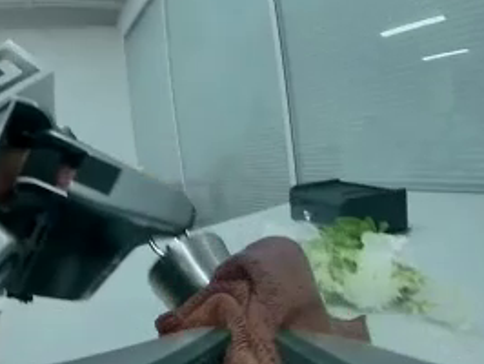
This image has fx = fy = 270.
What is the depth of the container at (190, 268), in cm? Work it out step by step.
Actual span ≈ 5.0 cm
Edges: (151, 284), (219, 235)
Span in the image = √((219 - 151)² + (284 - 235)²) = 84 px
Depth = focal length · actual span / span in the image = 270 · 5.0 / 84 = 16.1 cm
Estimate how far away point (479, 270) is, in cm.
28.3
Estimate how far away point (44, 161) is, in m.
0.14
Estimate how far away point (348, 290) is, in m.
0.26
